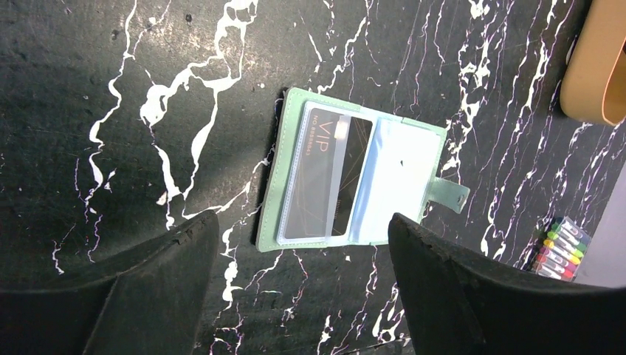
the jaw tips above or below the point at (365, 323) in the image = Above
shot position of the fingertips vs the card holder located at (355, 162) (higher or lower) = Lower
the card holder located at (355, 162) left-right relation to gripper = Right
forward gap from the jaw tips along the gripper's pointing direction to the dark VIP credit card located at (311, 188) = 0.05 m
